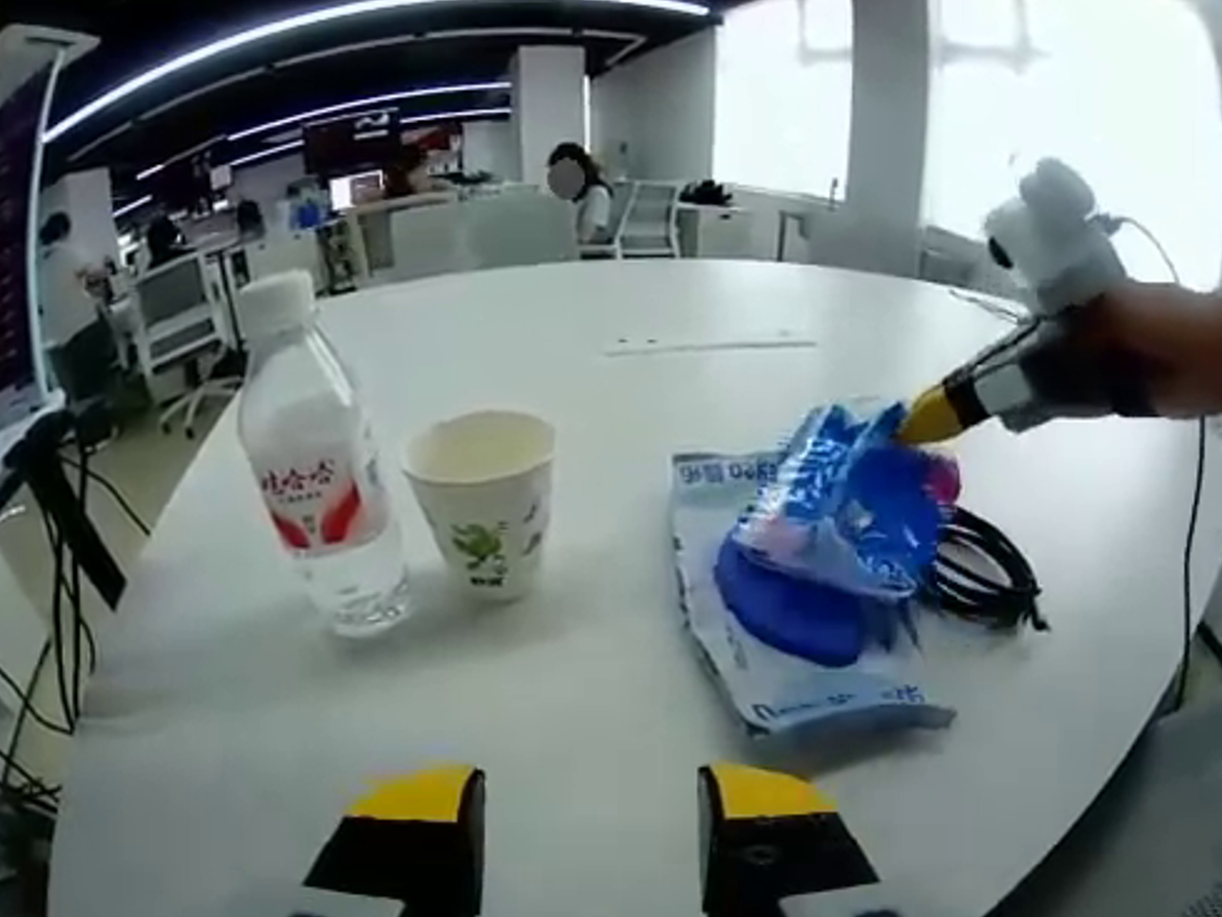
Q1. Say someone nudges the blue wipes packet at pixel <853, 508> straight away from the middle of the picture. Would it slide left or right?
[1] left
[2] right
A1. 2

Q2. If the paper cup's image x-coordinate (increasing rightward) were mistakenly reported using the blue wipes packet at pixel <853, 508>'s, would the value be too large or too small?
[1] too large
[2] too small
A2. 1

